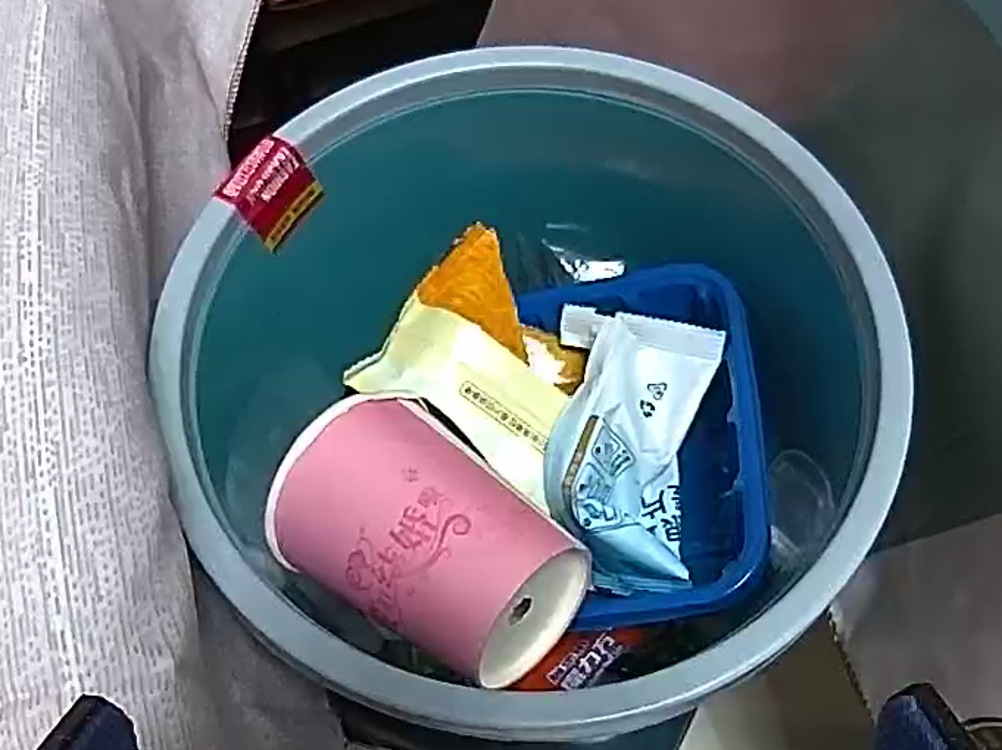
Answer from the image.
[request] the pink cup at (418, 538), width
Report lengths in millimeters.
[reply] Approx. 59 millimeters.
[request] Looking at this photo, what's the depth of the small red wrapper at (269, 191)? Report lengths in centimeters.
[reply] Approx. 29.3 centimeters.
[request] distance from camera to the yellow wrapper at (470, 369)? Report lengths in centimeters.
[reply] Approx. 31.5 centimeters.
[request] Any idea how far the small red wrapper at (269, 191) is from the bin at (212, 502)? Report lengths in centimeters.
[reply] Approx. 11.2 centimeters.
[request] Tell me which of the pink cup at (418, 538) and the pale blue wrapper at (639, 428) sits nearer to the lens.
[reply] The pink cup.
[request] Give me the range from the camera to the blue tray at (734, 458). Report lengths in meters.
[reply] Approx. 0.305 meters.
